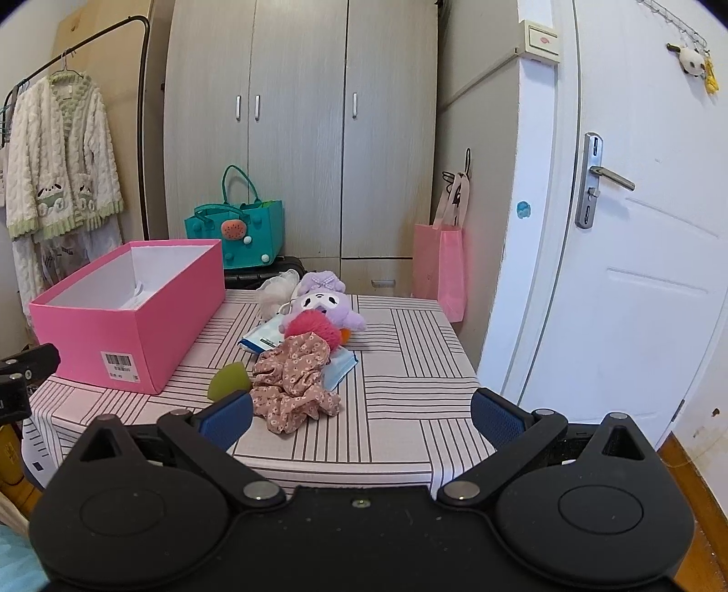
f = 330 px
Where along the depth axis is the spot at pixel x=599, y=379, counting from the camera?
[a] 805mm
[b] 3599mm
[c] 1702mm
[a] 805mm

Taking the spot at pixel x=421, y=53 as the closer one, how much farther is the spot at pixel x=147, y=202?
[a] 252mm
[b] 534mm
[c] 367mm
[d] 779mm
[a] 252mm

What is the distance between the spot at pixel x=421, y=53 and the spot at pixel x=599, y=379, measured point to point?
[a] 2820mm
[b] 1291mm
[b] 1291mm

